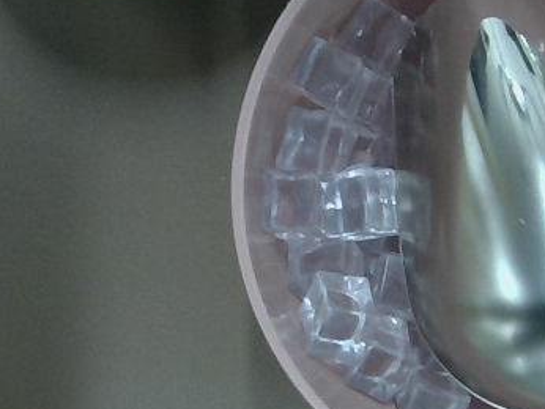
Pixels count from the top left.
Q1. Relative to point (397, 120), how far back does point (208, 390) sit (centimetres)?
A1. roughly 4.8 cm

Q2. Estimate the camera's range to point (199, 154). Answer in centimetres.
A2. roughly 31.4 cm

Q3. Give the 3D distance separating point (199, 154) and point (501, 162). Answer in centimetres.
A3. roughly 13.3 cm

